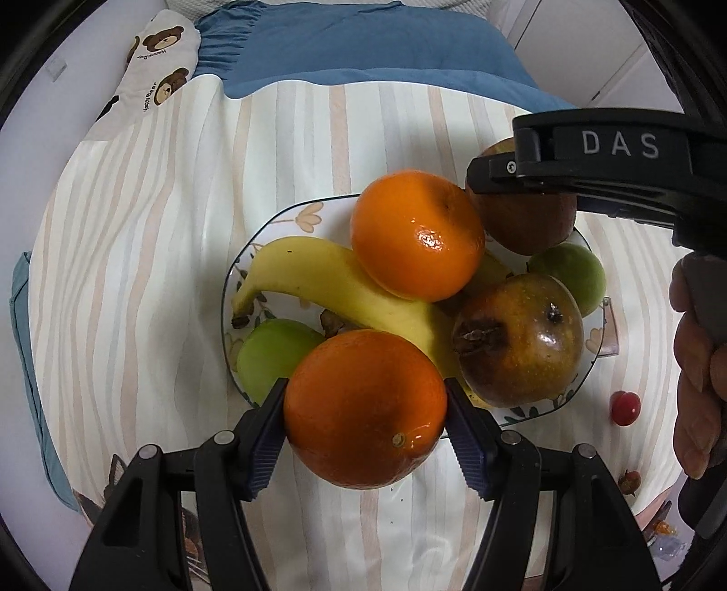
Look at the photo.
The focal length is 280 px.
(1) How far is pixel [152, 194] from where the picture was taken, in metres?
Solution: 0.167 metres
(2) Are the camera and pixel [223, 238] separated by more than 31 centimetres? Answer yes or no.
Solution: no
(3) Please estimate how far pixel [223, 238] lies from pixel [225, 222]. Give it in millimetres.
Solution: 11 millimetres
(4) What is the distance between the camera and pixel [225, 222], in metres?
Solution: 0.164 metres
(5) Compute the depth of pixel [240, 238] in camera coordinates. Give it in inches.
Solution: 6.7 inches
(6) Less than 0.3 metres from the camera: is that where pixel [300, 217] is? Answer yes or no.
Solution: yes
